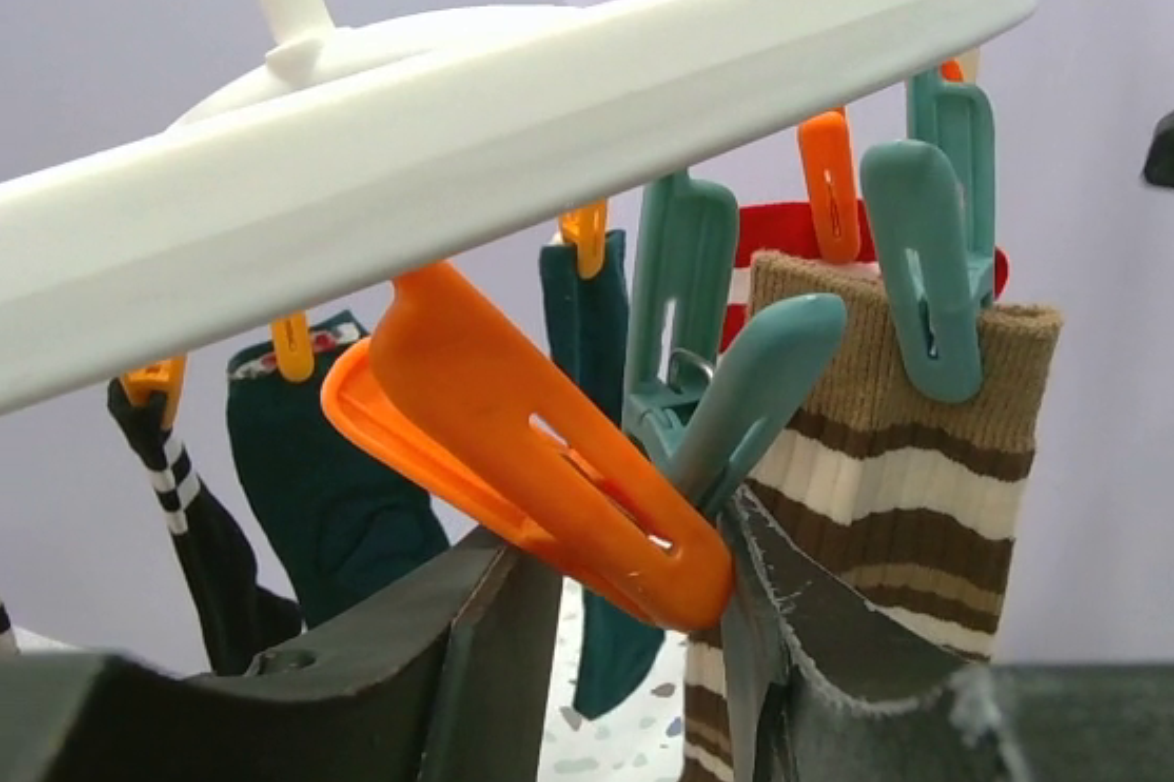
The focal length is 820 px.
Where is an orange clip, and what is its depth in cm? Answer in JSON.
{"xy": [449, 393], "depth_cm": 8.4}
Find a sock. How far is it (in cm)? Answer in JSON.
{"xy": [346, 523], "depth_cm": 38.0}
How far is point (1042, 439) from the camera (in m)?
0.573
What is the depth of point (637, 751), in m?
0.586
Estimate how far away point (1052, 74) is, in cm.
49.6
